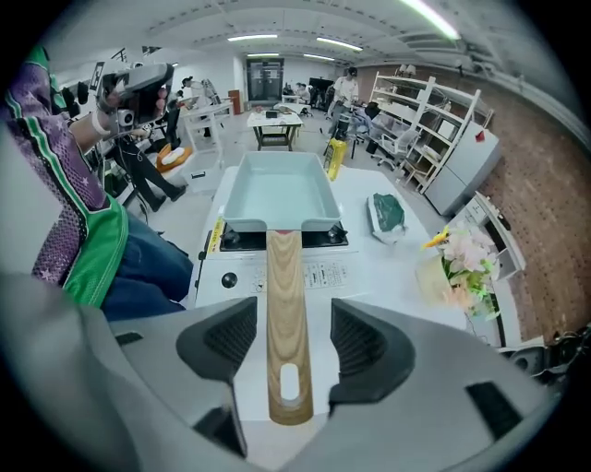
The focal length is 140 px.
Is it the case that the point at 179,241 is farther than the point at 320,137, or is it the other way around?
the point at 320,137

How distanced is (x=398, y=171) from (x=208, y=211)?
132.08 inches

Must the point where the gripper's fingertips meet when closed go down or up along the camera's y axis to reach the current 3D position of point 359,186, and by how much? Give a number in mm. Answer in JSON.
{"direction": "up", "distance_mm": 231}

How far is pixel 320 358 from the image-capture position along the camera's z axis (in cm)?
19.6

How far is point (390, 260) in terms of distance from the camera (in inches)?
12.53

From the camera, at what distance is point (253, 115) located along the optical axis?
1.503 m

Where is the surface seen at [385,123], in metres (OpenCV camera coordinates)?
(2.238, -2.658, 2.496)

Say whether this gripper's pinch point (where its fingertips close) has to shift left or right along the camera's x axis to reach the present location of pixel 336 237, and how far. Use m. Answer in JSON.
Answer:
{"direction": "right", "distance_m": 0.086}

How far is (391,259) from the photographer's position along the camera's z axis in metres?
0.320

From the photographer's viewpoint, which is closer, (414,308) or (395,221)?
(414,308)

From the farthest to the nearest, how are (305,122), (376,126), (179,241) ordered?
(305,122) > (376,126) > (179,241)

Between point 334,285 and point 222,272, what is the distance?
0.563 ft

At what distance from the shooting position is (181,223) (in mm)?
1274

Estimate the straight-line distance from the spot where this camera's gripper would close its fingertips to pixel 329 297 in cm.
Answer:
10.9

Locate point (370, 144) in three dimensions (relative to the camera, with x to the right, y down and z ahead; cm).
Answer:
(182.3, -207.8, 271.3)

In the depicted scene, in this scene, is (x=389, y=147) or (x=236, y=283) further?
(x=389, y=147)

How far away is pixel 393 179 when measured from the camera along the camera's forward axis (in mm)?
2182

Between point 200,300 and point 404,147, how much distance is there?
3.424m

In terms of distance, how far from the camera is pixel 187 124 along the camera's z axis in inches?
62.43

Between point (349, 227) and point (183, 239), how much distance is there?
57.83 inches

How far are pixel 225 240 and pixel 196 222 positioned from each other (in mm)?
1391

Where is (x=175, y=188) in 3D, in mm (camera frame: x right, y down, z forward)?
(-1503, -568, 1445)

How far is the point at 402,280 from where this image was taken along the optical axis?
11.27 inches

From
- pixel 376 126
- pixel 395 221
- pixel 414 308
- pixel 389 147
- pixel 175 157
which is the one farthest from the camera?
pixel 376 126

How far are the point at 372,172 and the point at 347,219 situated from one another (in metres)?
0.374

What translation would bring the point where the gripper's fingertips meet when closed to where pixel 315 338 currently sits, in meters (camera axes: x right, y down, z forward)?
(0.047, 0.139, 0.108)

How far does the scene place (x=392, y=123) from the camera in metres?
2.337
